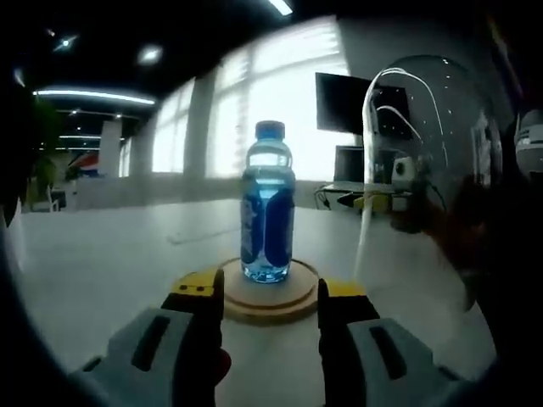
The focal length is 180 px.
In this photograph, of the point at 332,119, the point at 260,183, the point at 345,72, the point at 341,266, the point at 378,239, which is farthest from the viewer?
the point at 345,72

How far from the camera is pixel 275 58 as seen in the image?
1566 mm

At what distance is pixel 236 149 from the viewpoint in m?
1.884

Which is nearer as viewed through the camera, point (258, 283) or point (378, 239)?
point (258, 283)

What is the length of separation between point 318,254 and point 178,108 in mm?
3495

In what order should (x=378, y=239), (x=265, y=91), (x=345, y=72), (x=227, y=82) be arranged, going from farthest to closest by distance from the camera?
(x=227, y=82), (x=265, y=91), (x=345, y=72), (x=378, y=239)

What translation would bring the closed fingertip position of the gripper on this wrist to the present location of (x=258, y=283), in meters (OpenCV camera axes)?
(-0.019, 0.064, 0.094)

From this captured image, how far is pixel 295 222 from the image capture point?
2.145ft

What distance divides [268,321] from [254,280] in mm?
73

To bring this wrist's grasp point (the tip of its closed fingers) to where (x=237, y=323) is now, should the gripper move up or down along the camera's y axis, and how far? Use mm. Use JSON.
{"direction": "down", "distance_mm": 83}

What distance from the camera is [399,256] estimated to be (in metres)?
0.308

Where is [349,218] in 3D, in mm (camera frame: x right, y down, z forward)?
(328, 92, 741)

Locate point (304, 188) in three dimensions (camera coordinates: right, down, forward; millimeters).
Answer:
(245, -73, 1491)

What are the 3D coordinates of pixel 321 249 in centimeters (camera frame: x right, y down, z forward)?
(10.6, 11.7, 38.1)

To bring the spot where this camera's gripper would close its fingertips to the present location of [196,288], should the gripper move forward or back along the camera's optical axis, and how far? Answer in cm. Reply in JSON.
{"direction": "back", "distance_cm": 4.0}

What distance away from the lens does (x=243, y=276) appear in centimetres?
23.4

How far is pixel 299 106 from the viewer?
145.6cm

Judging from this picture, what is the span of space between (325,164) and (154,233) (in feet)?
4.145

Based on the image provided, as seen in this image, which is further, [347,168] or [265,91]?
[265,91]

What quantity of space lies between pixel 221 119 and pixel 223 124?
0.256ft

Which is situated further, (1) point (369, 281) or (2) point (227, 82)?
(2) point (227, 82)

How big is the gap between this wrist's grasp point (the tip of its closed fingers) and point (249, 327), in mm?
90

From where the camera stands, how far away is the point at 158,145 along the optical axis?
10.115ft

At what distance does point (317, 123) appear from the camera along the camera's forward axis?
911mm

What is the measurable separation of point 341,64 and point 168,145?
3053mm

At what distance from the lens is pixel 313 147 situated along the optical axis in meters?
1.419

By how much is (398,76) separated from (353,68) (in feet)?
1.344
